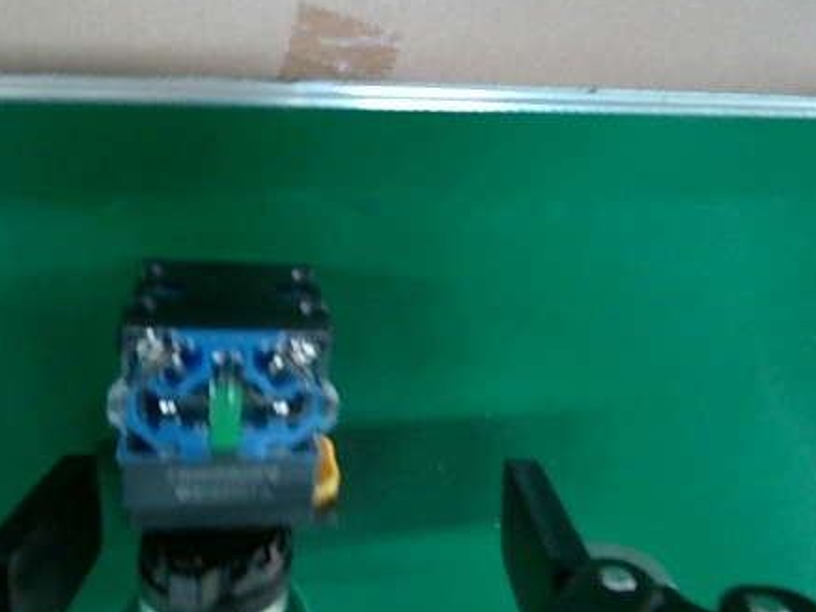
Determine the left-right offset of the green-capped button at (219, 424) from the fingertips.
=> 1.1 centimeters left.
